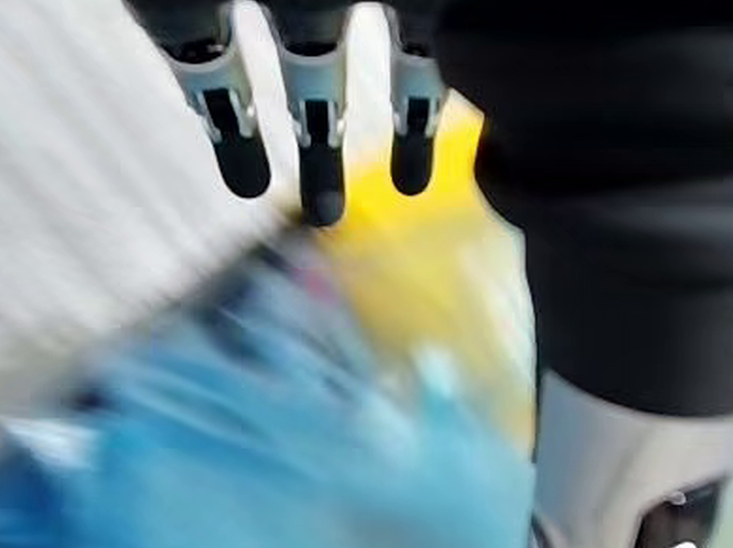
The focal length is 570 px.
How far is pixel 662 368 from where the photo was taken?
72 millimetres

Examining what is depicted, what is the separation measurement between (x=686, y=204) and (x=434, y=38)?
3.3 centimetres

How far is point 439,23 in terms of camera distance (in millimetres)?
65

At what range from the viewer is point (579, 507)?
91 mm

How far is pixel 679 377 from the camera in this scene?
7.2cm

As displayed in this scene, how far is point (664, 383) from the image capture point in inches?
2.88

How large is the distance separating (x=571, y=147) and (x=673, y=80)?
0.011 m

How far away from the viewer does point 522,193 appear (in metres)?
0.065

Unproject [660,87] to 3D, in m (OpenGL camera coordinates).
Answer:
(0.027, 0.017, -0.053)

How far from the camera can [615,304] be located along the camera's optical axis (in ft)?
0.225

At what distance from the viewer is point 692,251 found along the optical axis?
0.058m

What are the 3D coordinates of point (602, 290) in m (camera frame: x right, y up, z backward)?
(0.029, -0.002, -0.068)

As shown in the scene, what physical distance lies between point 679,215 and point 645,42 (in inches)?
0.66

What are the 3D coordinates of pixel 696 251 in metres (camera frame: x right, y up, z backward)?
(0.034, 0.002, -0.058)

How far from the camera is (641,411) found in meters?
0.077
